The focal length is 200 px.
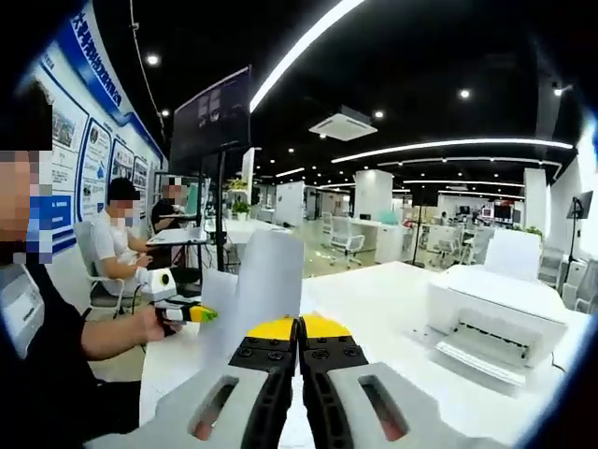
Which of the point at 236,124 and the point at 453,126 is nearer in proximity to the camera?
the point at 236,124

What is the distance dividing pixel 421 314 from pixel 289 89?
3.223 meters

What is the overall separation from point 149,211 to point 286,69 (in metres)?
4.112

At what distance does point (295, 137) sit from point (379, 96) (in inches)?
94.41

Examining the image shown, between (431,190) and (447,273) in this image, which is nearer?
(447,273)

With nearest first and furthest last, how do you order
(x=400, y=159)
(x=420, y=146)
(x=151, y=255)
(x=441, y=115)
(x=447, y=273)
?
(x=447, y=273)
(x=151, y=255)
(x=441, y=115)
(x=420, y=146)
(x=400, y=159)

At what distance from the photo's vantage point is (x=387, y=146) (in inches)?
163.55

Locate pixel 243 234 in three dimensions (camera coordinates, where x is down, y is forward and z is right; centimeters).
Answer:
(7.2, 205.5, -58.7)

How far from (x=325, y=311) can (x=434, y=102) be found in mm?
3580

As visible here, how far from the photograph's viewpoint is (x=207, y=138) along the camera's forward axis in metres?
0.746

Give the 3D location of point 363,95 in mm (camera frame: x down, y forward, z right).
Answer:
(-2119, 2529, 1042)

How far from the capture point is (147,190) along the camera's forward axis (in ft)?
11.134

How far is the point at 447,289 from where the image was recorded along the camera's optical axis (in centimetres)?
31.7

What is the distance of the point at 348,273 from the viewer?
866 mm

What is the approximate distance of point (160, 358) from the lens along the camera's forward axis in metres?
0.246

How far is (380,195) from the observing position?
5.223 metres

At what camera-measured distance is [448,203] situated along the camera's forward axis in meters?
4.992

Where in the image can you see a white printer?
(495,323)
